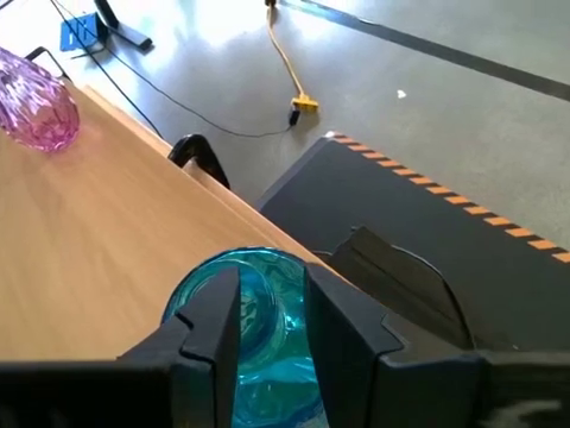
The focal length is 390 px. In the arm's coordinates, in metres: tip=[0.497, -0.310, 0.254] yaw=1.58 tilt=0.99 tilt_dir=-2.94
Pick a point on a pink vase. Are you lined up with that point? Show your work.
Pink vase: pixel (14, 77)
Where the gripper would land if it went straight down: (314, 367)
Error right in the picture ≈ -0.190 m
Error up in the picture ≈ 0.199 m
Picture right, in the arm's axes = (cos(yaw), sin(yaw)) = (cos(1.58), sin(1.58)) = (-0.009, 1.000)
Picture up, in the arm's axes = (-sin(yaw), cos(yaw)) = (-1.000, -0.009)
Move = error right × picture right + error up × picture up = -0.190 × (-0.009, 1.000) + 0.199 × (-1.000, -0.009) = (-0.197, -0.192) m
New position = tip + move = (0.497, -0.310) + (-0.197, -0.192) = (0.300, -0.502) m
Length of the move = √((-0.197)² + (-0.192)²) = 0.275 m
Lined up (within 0.02 m)? 0.275 ≥ 0.02, so no
